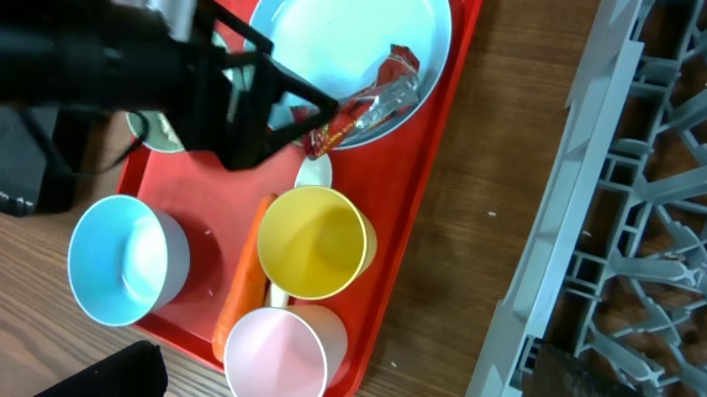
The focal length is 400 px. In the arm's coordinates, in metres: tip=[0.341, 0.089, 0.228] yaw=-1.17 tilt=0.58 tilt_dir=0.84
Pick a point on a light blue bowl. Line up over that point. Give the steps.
Light blue bowl: at (130, 245)
Going straight down, the gripper lands at: (425, 285)
Gap right in the picture ≈ -0.300 m
Gap up in the picture ≈ 0.033 m
Picture right, in the arm's axes = (cos(yaw), sin(yaw)) = (cos(-1.17), sin(-1.17)) = (0.390, -0.921)
Picture up, in the arm's axes = (-sin(yaw), cos(yaw)) = (0.921, 0.390)
Move = gap right * picture right + gap up * picture up = -0.300 * (0.390, -0.921) + 0.033 * (0.921, 0.390) = (-0.087, 0.289) m
Goal = tip + move = (0.341, 0.089) + (-0.087, 0.289) = (0.254, 0.378) m
Distance to move = sqrt((-0.087)^2 + 0.289^2) = 0.302 m
Lined up to begin with (within 0.02 m)? 0.302 >= 0.02, so no
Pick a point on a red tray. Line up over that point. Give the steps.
Red tray: at (209, 196)
Going straight down, the gripper lands at: (425, 285)
Gap right in the picture ≈ -0.207 m
Gap up in the picture ≈ 0.081 m
Picture right, in the arm's axes = (cos(yaw), sin(yaw)) = (cos(-1.17), sin(-1.17)) = (0.390, -0.921)
Picture up, in the arm's axes = (-sin(yaw), cos(yaw)) = (0.921, 0.390)
Move = gap right * picture right + gap up * picture up = -0.207 * (0.390, -0.921) + 0.081 * (0.921, 0.390) = (-0.006, 0.222) m
Goal = tip + move = (0.341, 0.089) + (-0.006, 0.222) = (0.335, 0.311) m
Distance to move = sqrt((-0.006)^2 + 0.222^2) = 0.222 m
Lined up to begin with (within 0.02 m)? 0.222 >= 0.02, so no
